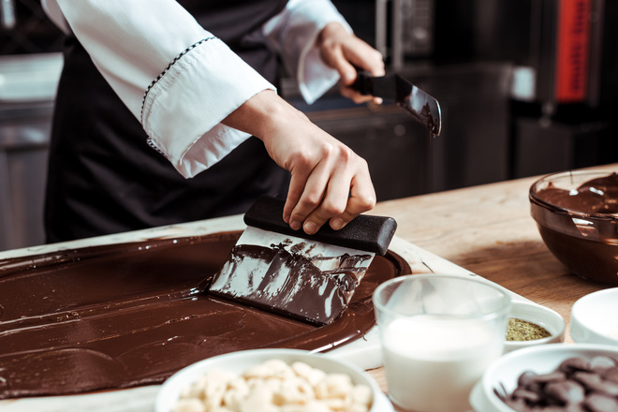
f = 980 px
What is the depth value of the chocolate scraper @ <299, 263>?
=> Its depth is about 92.8 cm.
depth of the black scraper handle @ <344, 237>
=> 91.2 cm from the camera.
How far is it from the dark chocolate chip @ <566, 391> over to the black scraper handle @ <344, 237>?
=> 28.9 cm
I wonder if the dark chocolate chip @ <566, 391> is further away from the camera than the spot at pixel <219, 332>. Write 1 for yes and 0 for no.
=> 0
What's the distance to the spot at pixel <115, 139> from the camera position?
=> It's roughly 123.1 cm from the lens.
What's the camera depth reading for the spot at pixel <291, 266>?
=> 92.9 cm from the camera.
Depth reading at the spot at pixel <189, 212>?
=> Looks like 126.9 cm.
